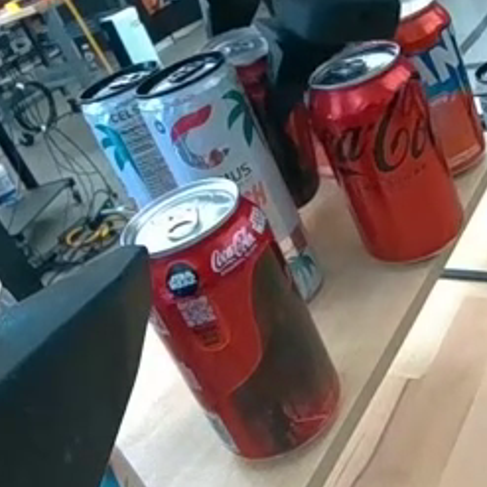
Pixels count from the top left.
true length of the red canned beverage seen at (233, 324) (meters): 0.126
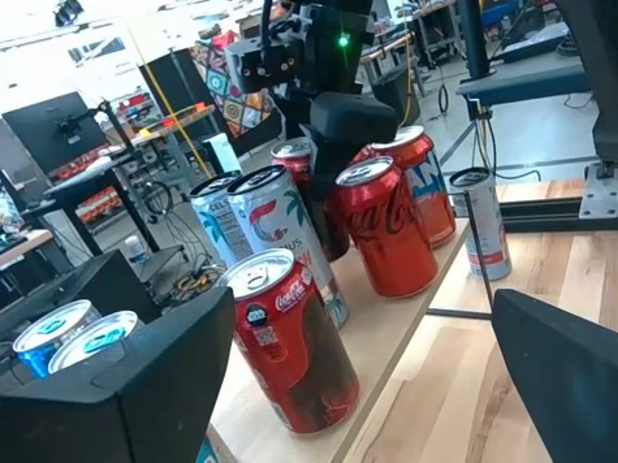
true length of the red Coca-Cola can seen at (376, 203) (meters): 0.130
